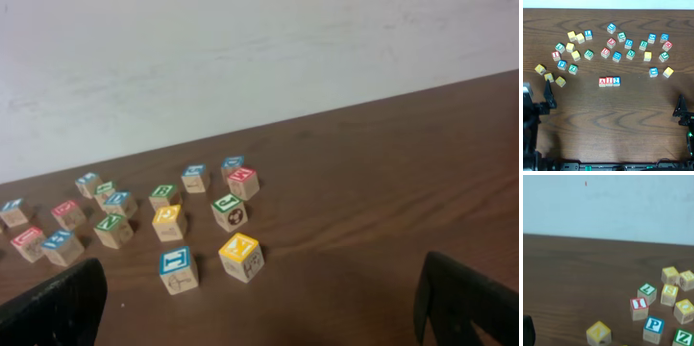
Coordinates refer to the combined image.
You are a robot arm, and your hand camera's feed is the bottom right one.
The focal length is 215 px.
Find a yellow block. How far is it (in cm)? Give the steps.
Position in the image: (599, 334)
Edges: (590, 345), (608, 327)
Apparent span = √((608 - 590)² + (345 - 327)²) = 25 px
Physical span ≈ 4.2 cm
Distance from the camera = focal length × physical span / apparent span = 215 × 4.2 / 25 = 36.1 cm
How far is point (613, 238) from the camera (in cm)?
66.5
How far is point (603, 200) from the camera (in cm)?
60.0
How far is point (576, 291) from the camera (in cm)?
47.4
